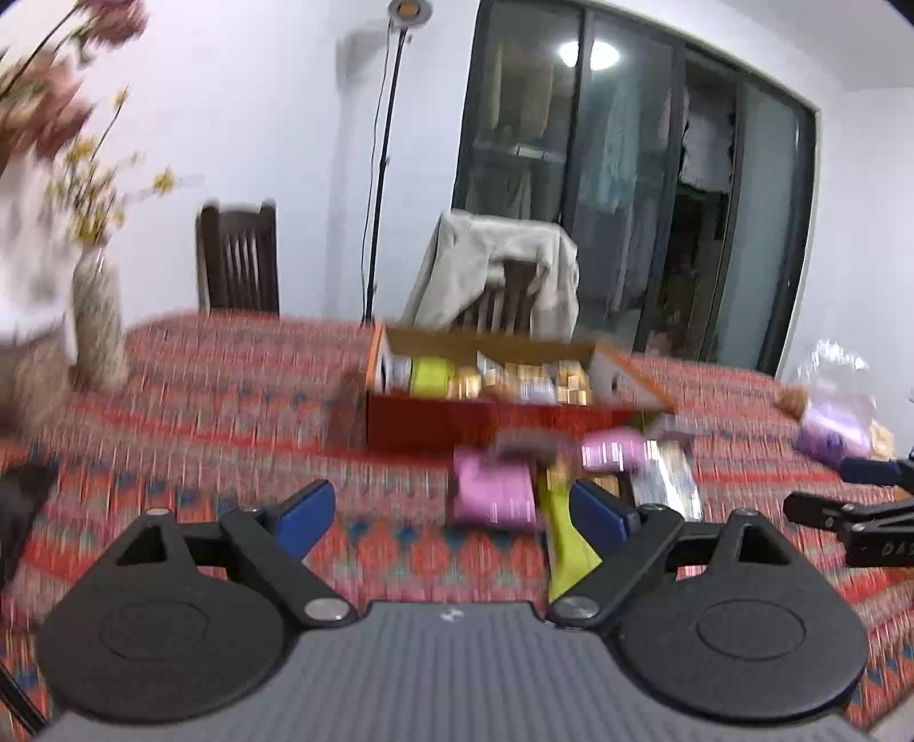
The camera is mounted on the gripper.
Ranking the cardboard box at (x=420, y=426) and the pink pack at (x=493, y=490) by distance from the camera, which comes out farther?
cardboard box

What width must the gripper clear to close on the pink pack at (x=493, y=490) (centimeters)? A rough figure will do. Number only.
6

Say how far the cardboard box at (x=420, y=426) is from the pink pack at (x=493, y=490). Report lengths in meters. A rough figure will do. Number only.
0.09

